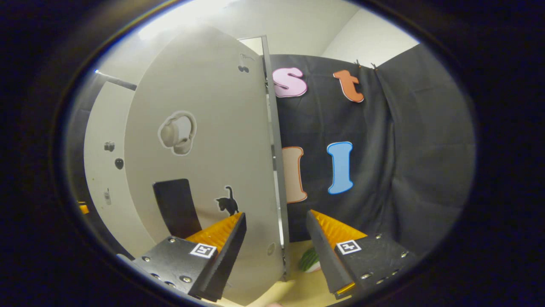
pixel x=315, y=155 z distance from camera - 64.1 cm
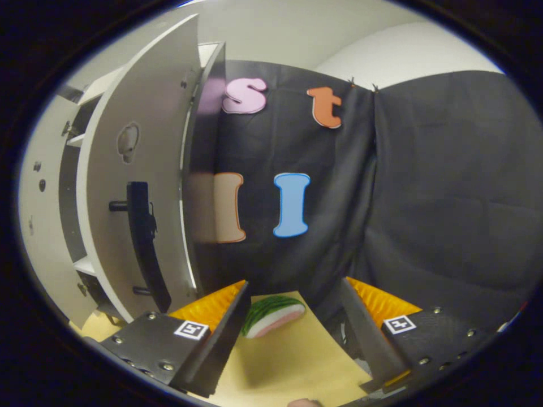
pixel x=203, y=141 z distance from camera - 42.3 cm
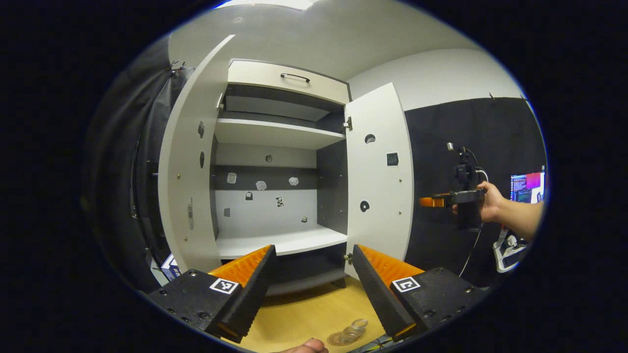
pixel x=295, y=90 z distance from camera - 47.6 cm
